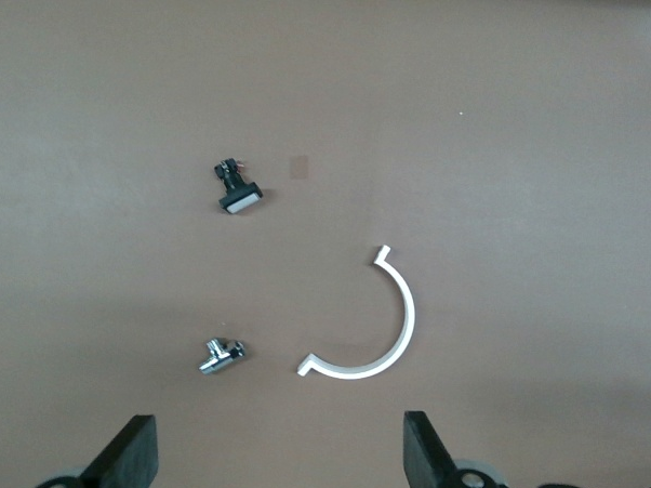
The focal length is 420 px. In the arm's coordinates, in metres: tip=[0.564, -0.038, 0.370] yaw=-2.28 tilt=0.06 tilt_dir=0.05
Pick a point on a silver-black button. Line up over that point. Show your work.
Silver-black button: at (237, 196)
Spot straight below the gripper: (313, 299)
Error right in the image ≈ -0.089 m
Error up in the image ≈ 0.132 m
Image right, in the arm's axes = (cos(yaw), sin(yaw)) = (cos(-2.28), sin(-2.28)) = (-0.651, -0.759)
Image up, in the arm's axes = (-sin(yaw), cos(yaw)) = (0.759, -0.651)
Move = error right × image right + error up × image up = -0.089 × (-0.651, -0.759) + 0.132 × (0.759, -0.651) = (0.158, -0.018) m
New position = tip + move = (0.564, -0.038) + (0.158, -0.018) = (0.722, -0.056) m
Length of the move = √(0.158² + (-0.018)²) = 0.159 m
Already lined up (within 0.02 m)? 0.159 ≥ 0.02, so no
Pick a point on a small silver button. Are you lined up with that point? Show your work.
Small silver button: at (222, 354)
Spot straight below the gripper: (313, 299)
Error right in the image ≈ -0.117 m
Error up in the image ≈ -0.066 m
Image right, in the arm's axes = (cos(yaw), sin(yaw)) = (cos(-2.28), sin(-2.28)) = (-0.651, -0.759)
Image up, in the arm's axes = (-sin(yaw), cos(yaw)) = (0.759, -0.651)
Move = error right × image right + error up × image up = -0.117 × (-0.651, -0.759) + (-0.066) × (0.759, -0.651) = (0.026, 0.132) m
New position = tip + move = (0.564, -0.038) + (0.026, 0.132) = (0.590, 0.094) m
Length of the move = √(0.026² + 0.132²) = 0.135 m
Lined up (within 0.02 m)? 0.135 ≥ 0.02, so no
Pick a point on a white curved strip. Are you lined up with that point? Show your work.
White curved strip: at (410, 318)
Spot straight below the gripper: (313, 299)
Error right in the image ≈ 0.121 m
Error up in the image ≈ -0.025 m
Image right, in the arm's axes = (cos(yaw), sin(yaw)) = (cos(-2.28), sin(-2.28)) = (-0.651, -0.759)
Image up, in the arm's axes = (-sin(yaw), cos(yaw)) = (0.759, -0.651)
Move = error right × image right + error up × image up = 0.121 × (-0.651, -0.759) + (-0.025) × (0.759, -0.651) = (-0.098, -0.076) m
New position = tip + move = (0.564, -0.038) + (-0.098, -0.076) = (0.466, -0.114) m
Length of the move = √((-0.098)² + (-0.076)²) = 0.124 m
Lined up (within 0.02 m)? 0.124 ≥ 0.02, so no
